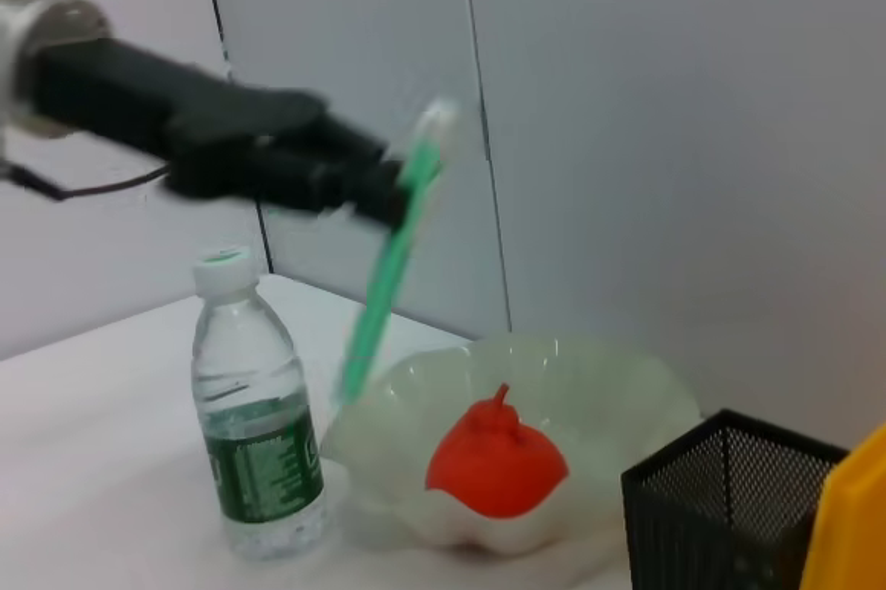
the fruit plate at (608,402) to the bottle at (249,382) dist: 232 mm.
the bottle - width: 57 mm.
